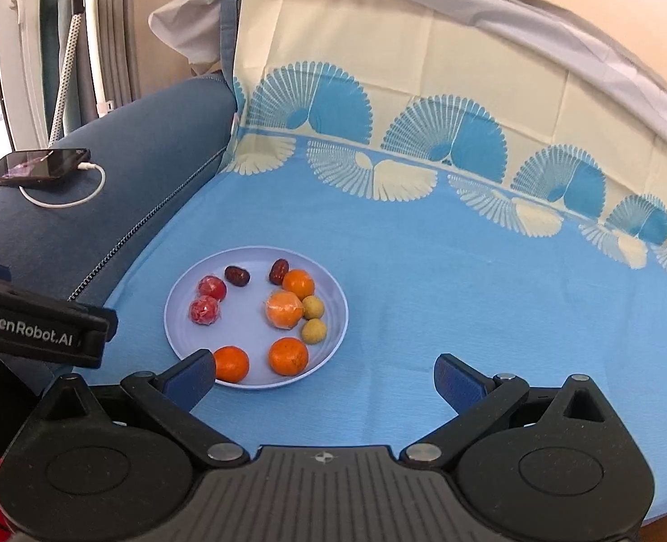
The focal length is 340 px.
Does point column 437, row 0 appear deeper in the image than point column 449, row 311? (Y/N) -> Y
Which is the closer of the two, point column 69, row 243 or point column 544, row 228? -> Going with point column 69, row 243.
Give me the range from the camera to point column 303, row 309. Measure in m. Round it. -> It's roughly 0.36 metres from the lens.
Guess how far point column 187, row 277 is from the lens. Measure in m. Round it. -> It's 0.37 metres away.
